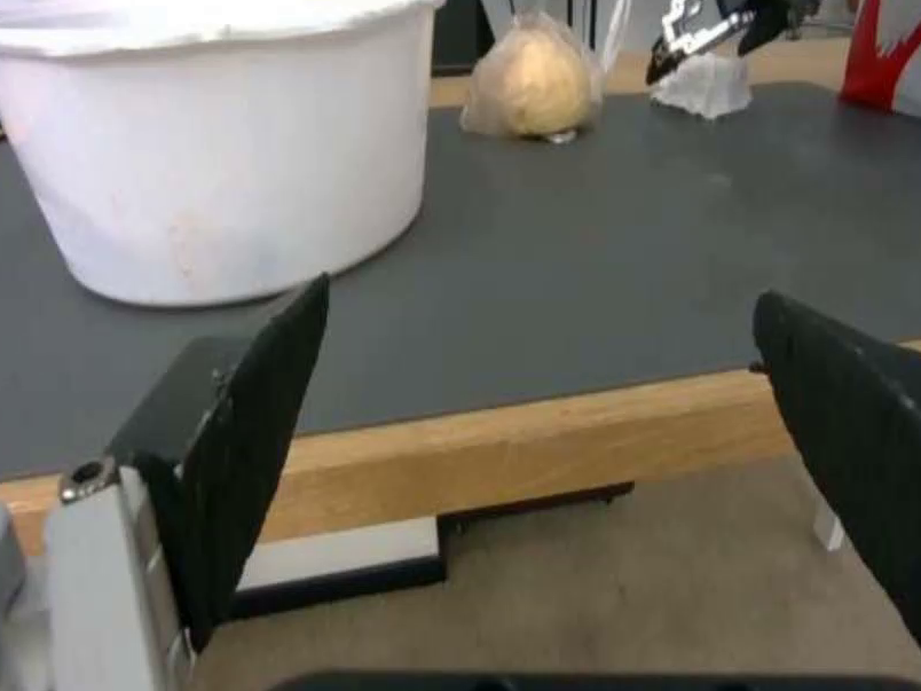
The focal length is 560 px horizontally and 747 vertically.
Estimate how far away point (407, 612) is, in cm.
106.6
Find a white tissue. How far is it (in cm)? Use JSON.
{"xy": [709, 86], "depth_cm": 48.4}
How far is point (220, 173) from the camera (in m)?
0.236
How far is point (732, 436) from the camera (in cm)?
21.6
